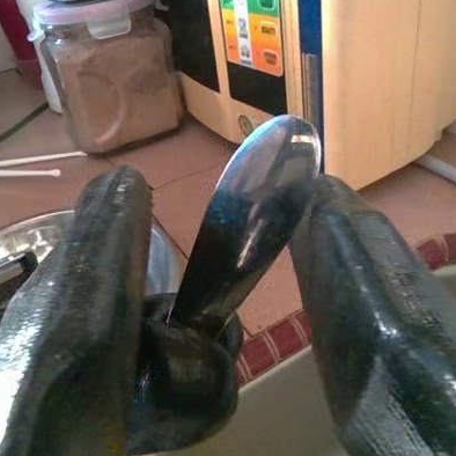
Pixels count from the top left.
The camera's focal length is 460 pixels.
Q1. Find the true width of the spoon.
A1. 1.6 cm

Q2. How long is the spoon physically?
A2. 4.6 cm

